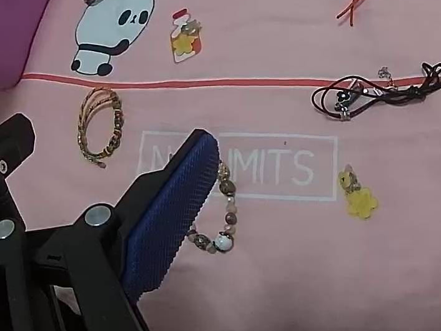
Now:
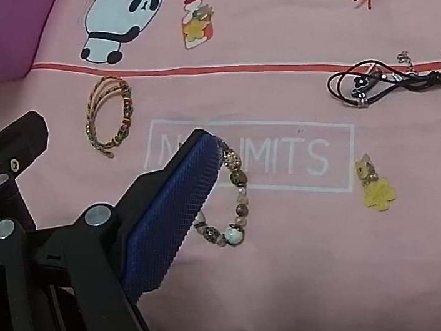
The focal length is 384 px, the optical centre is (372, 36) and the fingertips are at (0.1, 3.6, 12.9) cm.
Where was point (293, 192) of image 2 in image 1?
[280, 201]
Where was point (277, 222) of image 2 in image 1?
[265, 229]
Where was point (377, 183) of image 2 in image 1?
[360, 192]
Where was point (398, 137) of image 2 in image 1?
[379, 149]
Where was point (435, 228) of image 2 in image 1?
[416, 235]
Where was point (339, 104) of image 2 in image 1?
[322, 117]
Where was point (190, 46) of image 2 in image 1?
[179, 60]
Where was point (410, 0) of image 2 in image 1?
[391, 17]
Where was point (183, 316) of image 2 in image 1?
[176, 322]
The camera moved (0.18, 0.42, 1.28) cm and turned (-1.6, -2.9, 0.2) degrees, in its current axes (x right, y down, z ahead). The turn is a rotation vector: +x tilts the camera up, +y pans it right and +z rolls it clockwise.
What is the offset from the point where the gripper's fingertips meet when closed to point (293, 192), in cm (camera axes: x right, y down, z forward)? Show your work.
Same point in image 1: (280, 201)
Lens distortion: too large to triangulate
Depth by eye ≈ 22.5 cm
Right of the camera ≈ -5.0 cm
Down from the camera ≈ 9.9 cm
From the fingertips = (right, down, depth) - fingertips = (-5.0, 9.9, 22.5) - (0.1, 3.6, 12.9) = (-5.1, 6.3, 9.6) cm
Is that point where the fingertips would close? no
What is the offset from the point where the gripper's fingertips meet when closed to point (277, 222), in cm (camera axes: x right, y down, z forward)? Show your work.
Same point in image 1: (265, 229)
Lens distortion: too large to triangulate
Depth by eye ≈ 21.5 cm
Right of the camera ≈ -5.9 cm
Down from the camera ≈ 11.6 cm
From the fingertips = (right, down, depth) - fingertips = (-5.9, 11.6, 21.5) - (0.1, 3.6, 12.9) = (-6.0, 8.0, 8.6) cm
Is that point where the fingertips would close? no
